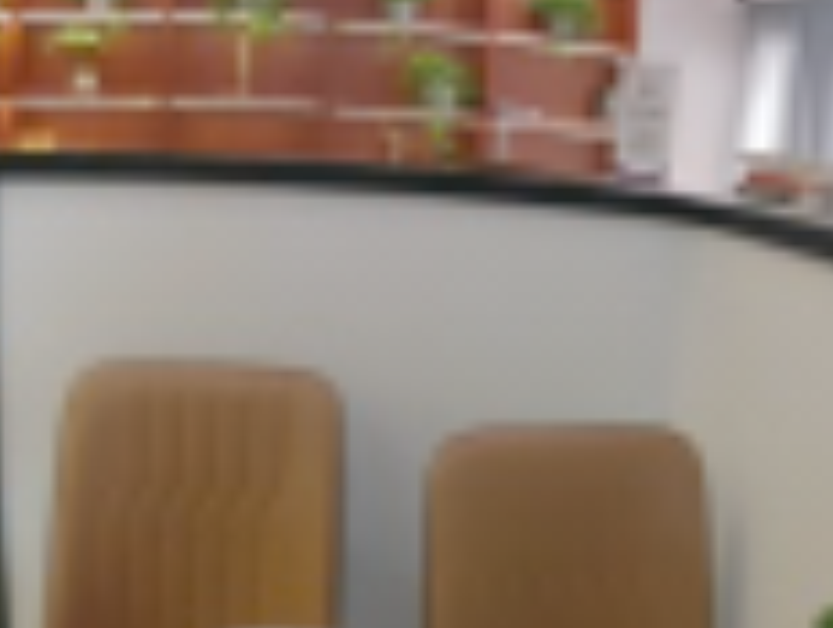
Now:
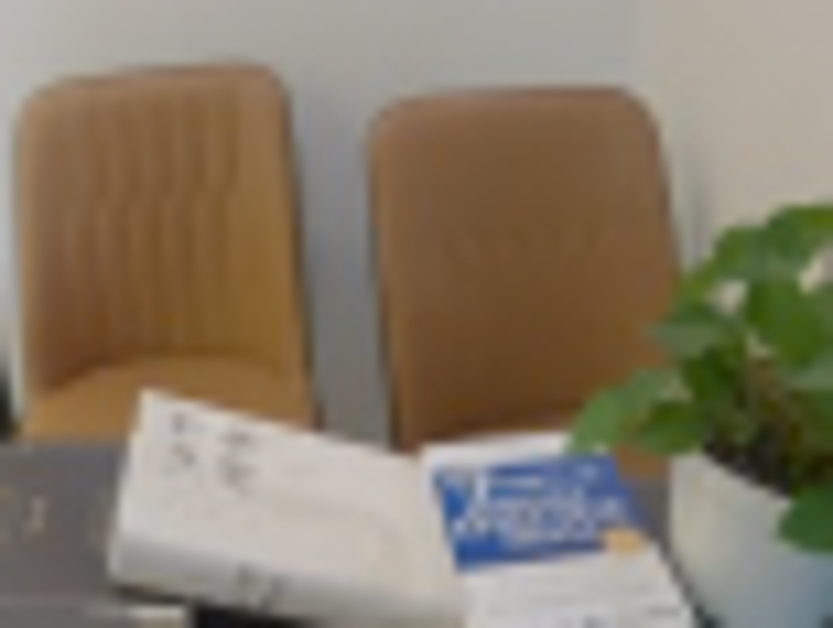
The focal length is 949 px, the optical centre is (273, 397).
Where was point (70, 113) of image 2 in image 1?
[123, 397]
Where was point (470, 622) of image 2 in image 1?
out of view
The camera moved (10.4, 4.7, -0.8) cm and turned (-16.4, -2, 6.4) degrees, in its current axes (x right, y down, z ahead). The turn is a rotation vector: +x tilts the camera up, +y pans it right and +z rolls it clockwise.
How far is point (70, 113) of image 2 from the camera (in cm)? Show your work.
Same point in image 1: (123, 397)
Lens distortion: too large to triangulate
Depth ~ 129.8 cm
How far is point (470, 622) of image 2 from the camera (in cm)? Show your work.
Same point in image 1: out of view, so can't triangulate
Depth ~ 54.5 cm
